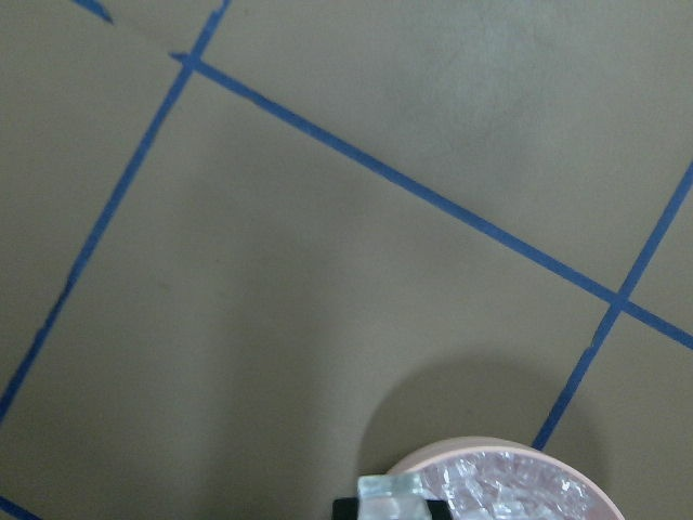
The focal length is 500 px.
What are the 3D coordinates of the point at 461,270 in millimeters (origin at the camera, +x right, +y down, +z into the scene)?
(94, 10, 412)

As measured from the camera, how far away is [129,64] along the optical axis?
41.2cm

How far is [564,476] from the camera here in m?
0.346

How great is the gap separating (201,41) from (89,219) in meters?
0.174

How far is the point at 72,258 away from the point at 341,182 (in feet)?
0.763

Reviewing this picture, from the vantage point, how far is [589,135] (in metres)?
0.409

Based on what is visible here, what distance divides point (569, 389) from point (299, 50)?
0.356m

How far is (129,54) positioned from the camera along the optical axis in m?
0.412

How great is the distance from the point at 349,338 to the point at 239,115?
205mm

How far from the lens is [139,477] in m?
0.419

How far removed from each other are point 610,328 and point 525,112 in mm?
191

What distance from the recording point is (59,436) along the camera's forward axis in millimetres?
419

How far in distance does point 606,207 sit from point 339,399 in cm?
27.1

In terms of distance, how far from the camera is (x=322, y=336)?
41.4 centimetres

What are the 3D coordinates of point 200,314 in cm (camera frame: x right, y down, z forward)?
(-12.2, 4.7, 41.6)

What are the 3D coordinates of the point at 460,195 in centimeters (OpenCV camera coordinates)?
(9.3, -5.2, 41.1)

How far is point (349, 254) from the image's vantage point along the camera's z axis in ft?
1.355

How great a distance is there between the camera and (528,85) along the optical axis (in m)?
0.409
